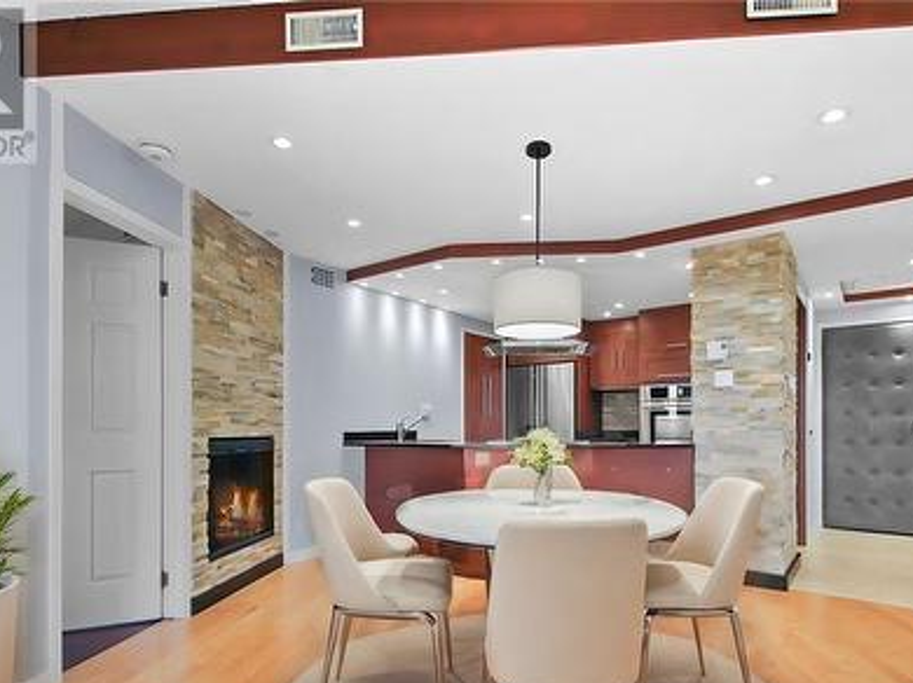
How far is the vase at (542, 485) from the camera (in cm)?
263.4
